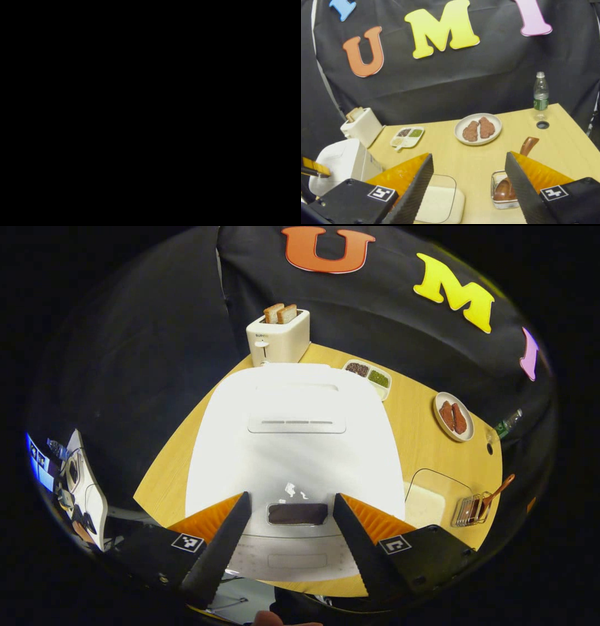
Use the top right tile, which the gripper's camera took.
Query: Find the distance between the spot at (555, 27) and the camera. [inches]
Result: 21.1in
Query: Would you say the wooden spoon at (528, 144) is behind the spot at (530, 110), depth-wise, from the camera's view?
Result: nope
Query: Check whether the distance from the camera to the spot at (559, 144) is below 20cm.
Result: nope
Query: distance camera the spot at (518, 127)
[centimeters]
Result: 57.6cm
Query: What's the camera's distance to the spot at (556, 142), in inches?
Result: 16.8in
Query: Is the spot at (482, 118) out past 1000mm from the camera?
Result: nope
